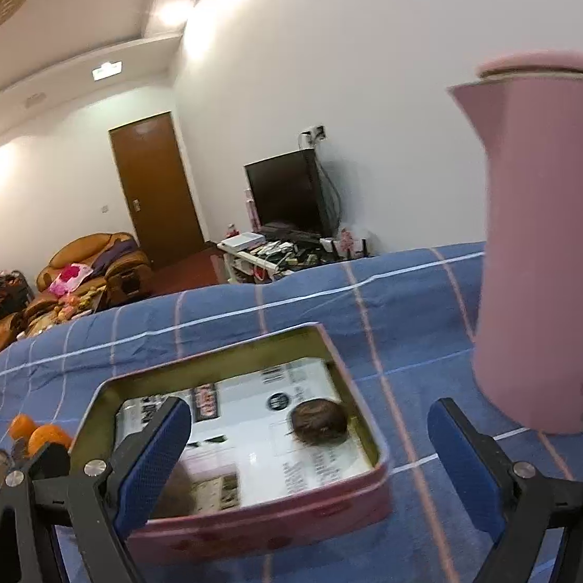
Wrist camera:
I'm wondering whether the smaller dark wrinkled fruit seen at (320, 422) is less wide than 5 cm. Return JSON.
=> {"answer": true}
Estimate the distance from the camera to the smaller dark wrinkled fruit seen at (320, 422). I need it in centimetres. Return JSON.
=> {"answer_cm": 18.9}
